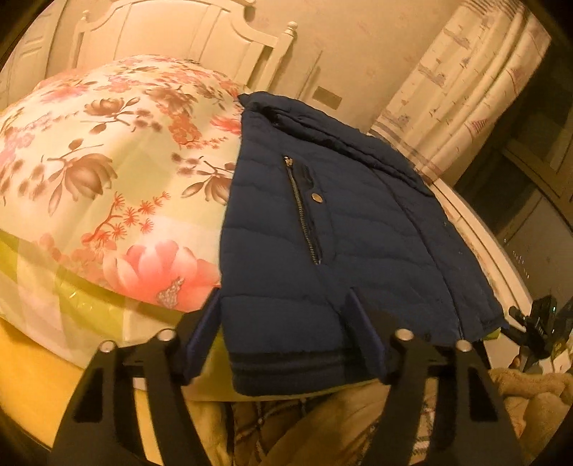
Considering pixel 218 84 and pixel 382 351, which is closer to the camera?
pixel 382 351

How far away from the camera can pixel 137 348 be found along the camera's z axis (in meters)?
0.063

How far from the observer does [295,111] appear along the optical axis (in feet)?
1.205

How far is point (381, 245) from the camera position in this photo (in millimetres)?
216

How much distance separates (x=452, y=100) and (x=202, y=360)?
3.998 feet

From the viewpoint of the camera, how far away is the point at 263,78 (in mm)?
997

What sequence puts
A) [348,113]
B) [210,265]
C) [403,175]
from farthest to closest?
[348,113] > [403,175] > [210,265]

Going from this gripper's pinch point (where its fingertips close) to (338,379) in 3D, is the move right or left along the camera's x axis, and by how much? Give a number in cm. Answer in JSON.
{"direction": "right", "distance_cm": 3.0}

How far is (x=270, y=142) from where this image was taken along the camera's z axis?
288 mm

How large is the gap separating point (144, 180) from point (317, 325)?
16.7 cm

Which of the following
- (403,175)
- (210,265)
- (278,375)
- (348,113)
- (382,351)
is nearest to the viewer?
(382,351)

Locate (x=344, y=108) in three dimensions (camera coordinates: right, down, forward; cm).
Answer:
(37.0, -80.7, 119.7)

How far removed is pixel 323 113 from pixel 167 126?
13.49 inches

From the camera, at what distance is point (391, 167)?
447 mm

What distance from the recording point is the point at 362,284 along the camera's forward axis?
16.5cm

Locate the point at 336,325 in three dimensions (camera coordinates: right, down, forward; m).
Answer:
(0.029, 0.051, 0.119)

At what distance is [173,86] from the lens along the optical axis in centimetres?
24.9

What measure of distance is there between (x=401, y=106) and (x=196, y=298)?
1.266 meters

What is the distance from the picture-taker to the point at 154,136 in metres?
0.175

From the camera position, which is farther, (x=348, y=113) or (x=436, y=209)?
(x=348, y=113)

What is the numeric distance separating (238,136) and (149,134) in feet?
0.484

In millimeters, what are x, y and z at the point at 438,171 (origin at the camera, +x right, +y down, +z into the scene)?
(632, -266, 729)

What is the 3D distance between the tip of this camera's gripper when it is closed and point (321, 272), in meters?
0.036

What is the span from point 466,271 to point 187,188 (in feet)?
1.467

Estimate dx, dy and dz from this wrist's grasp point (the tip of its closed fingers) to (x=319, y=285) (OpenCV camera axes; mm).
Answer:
(22, -3, 10)

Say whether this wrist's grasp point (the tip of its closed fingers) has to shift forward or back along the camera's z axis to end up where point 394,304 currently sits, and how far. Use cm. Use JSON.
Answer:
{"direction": "forward", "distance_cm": 2.8}

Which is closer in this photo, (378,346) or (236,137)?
(378,346)
